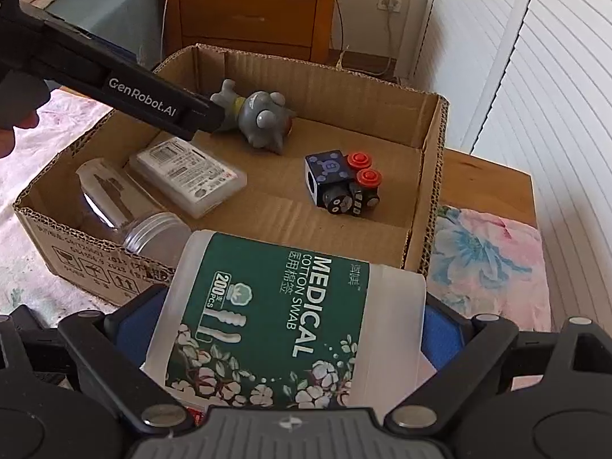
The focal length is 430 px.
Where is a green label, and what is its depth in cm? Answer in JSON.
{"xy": [271, 322], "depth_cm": 11.3}
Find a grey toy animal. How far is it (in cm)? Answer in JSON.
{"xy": [262, 116], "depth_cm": 35.4}
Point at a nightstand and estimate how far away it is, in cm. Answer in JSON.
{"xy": [255, 0], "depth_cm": 103.1}
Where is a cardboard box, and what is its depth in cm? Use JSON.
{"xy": [347, 111], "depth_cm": 39.4}
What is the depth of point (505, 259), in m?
0.318
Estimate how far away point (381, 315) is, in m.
0.116
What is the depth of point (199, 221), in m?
0.310
